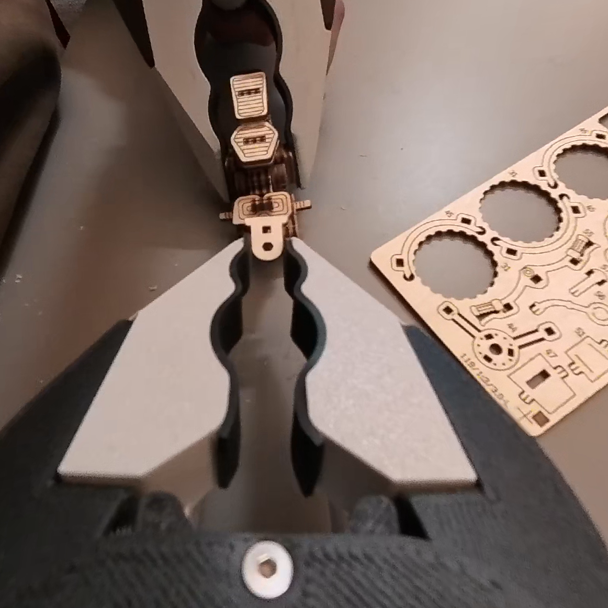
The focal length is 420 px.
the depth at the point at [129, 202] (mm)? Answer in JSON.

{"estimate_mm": 209}

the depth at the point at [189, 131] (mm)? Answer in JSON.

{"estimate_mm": 176}

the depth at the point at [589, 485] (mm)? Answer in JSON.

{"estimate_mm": 152}

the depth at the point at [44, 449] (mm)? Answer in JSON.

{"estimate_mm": 66}

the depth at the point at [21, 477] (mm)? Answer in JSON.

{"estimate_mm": 62}

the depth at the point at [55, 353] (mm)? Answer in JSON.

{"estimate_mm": 176}

